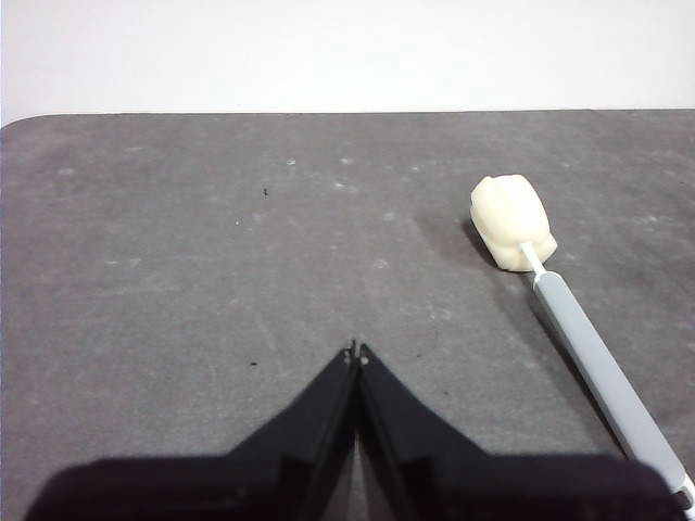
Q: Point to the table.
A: (x=216, y=262)
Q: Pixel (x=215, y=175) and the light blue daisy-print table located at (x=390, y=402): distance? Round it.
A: The camera can't see the light blue daisy-print table from here.
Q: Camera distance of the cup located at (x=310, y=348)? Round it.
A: No cup in view, so I can't say.
